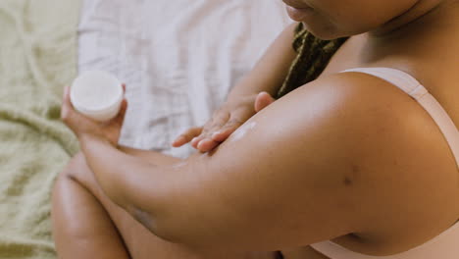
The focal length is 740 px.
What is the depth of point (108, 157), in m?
0.89
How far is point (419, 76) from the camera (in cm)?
67.0
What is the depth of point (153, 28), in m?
1.17
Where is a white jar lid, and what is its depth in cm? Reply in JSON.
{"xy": [96, 94], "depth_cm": 97.9}
